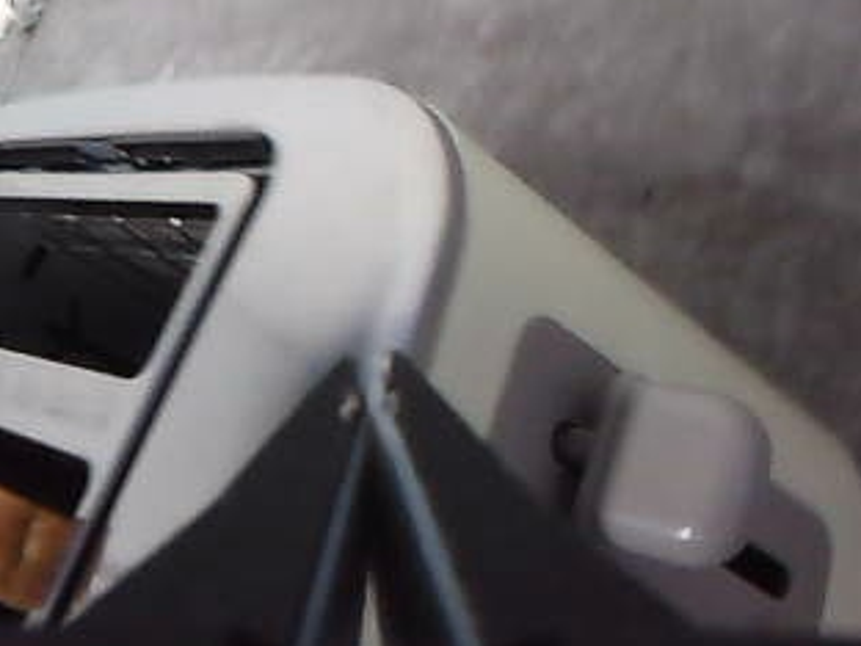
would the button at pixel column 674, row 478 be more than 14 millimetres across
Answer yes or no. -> Yes.
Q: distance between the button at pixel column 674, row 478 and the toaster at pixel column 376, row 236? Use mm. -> 62
